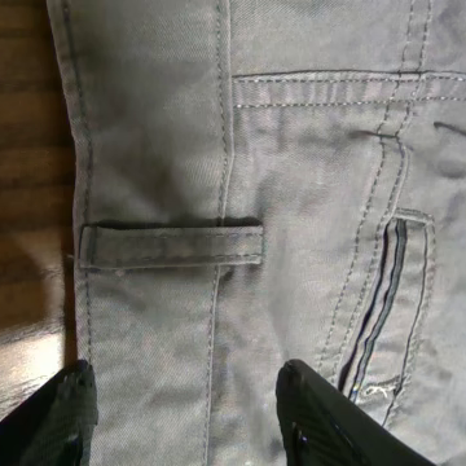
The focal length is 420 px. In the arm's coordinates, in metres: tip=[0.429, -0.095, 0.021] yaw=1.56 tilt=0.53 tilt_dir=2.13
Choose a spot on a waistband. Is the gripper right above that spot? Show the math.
Waistband: pixel (161, 325)
Spot straight below the gripper: (144, 338)
Gap right in the picture ~ 0.005 m
Gap up in the picture ~ 0.003 m
Picture right, in the arm's axes = (cos(yaw), sin(yaw)) = (cos(1.56), sin(1.56)) = (0.011, 1.000)
Picture up, in the arm's axes = (-sin(yaw), cos(yaw)) = (-1.000, 0.011)
Move = gap right * picture right + gap up * picture up = 0.005 * (0.011, 1.000) + 0.003 * (-1.000, 0.011) = (-0.003, 0.005) m
Goal = tip + move = (0.429, -0.095) + (-0.003, 0.005) = (0.426, -0.090) m
Distance to move = sqrt((-0.003)**2 + 0.005**2) = 0.006 m
Lined up (within 0.02 m)? 0.006 < 0.02, so yes
